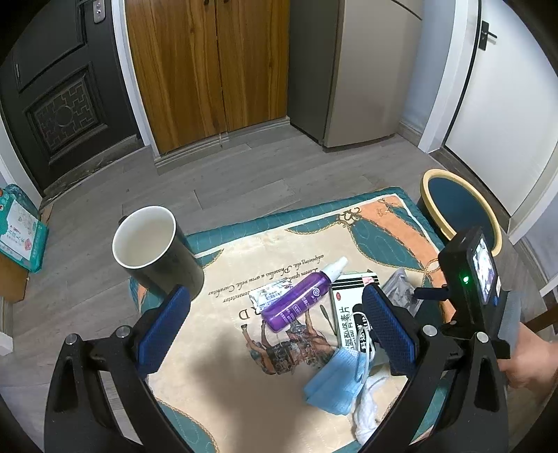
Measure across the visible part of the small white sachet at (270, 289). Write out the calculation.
True size ≈ 5.6 cm
Opposite edges: (252, 304), (285, 278)
Size in pixels = √((285 - 252)² + (304 - 278)²) = 42 px
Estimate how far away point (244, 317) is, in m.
0.256
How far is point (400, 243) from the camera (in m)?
0.322
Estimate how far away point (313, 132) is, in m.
0.891
